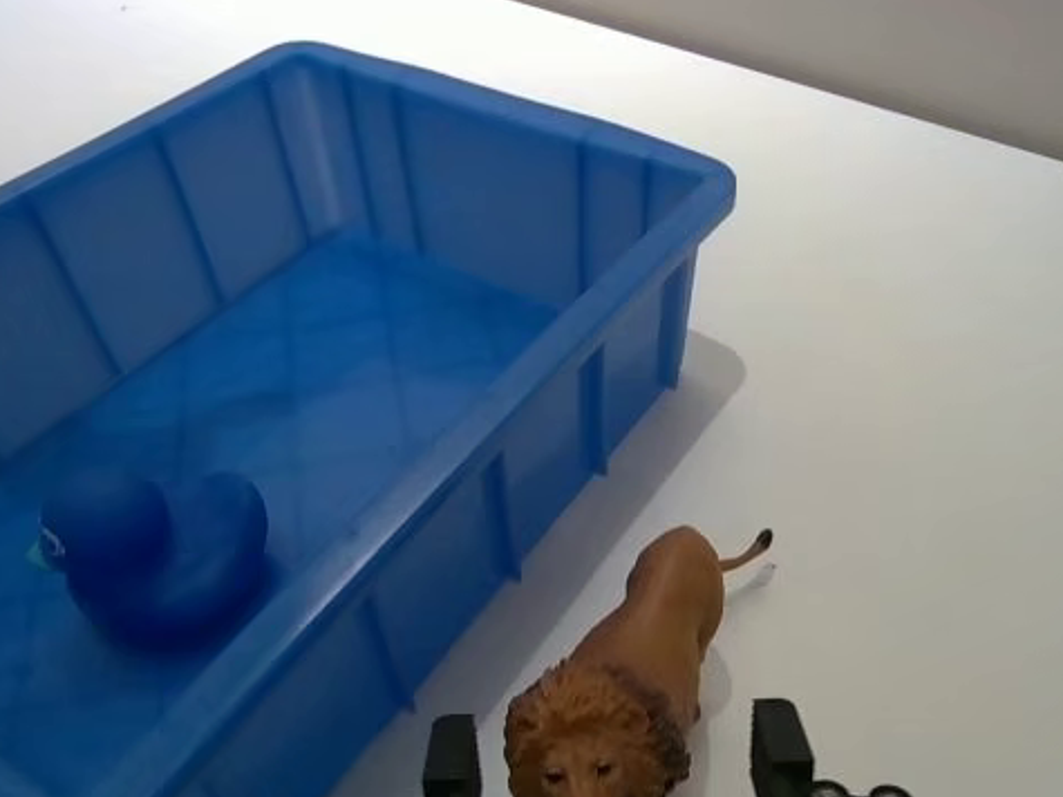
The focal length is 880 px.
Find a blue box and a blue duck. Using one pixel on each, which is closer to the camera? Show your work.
Blue box: at (361, 348), depth ≈ 31.3 cm
Blue duck: at (157, 547), depth ≈ 21.8 cm
Comparison: 21.8 < 31.3
Closer: blue duck
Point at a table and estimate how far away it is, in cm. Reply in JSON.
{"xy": [1041, 426], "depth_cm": 29.7}
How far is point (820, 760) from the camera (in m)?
0.218
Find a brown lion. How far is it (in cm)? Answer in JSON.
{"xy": [634, 677], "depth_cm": 16.2}
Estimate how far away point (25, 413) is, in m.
0.272
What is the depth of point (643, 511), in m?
0.270
